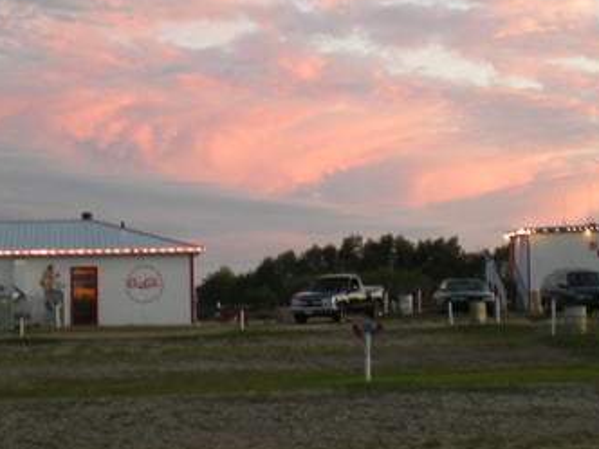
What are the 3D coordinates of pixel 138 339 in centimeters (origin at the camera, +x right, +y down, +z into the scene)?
(-462, 330, 3789)

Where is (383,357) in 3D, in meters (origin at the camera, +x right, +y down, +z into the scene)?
(1.92, 3.04, 29.98)

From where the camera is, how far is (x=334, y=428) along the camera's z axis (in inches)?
677

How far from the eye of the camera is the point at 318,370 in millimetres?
26758

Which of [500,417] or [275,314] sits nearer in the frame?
[500,417]

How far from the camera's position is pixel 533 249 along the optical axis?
52.2 meters

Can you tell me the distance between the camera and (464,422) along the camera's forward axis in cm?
1765

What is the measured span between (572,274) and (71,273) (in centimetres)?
1861

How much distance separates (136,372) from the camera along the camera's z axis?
27.1 metres

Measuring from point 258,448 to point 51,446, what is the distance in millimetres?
2492

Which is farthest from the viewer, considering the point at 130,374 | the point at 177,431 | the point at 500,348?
the point at 500,348

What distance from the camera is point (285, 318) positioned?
53977 millimetres

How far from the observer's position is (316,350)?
31.9 meters

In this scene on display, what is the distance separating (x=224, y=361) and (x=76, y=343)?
8.77 meters

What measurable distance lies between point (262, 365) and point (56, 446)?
12844mm

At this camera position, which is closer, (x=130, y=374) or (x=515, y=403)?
(x=515, y=403)

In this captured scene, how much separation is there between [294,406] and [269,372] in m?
7.16

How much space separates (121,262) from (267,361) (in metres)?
21.6

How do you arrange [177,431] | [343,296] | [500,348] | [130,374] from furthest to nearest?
[343,296] → [500,348] → [130,374] → [177,431]

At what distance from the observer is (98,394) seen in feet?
72.5

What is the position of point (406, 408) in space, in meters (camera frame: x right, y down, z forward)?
(1.57, 2.67, 19.20)

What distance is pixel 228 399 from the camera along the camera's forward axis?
66.6 feet

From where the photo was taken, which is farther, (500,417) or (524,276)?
(524,276)
